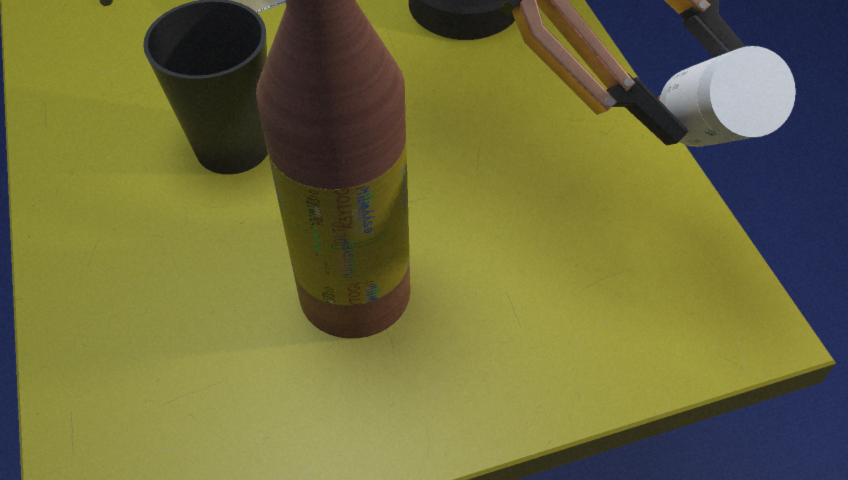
Operator: For this image, determine the depth of point (574, 196).
A: 31.7 cm
B: 91.7 cm
C: 45.2 cm
D: 64.4 cm
Robot: D
Operator: From the camera's point of view, is the cup at (216, 98) more than 100 cm away?
A: No
B: Yes
Robot: A
Operator: How far into the scene is the bottle at (731, 96), counting from the camera?
A: 22.3 cm
B: 44.2 cm
C: 87.6 cm
D: 11.2 cm
Robot: B
